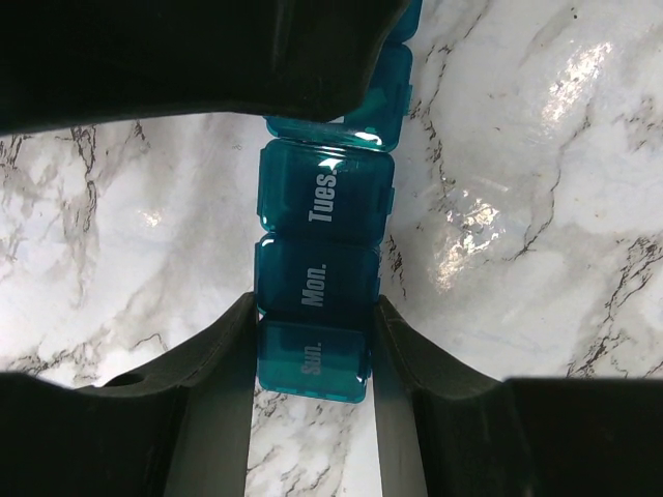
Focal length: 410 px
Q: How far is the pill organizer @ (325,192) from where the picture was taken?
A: 4.8 in
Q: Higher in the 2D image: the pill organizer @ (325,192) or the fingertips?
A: the pill organizer @ (325,192)
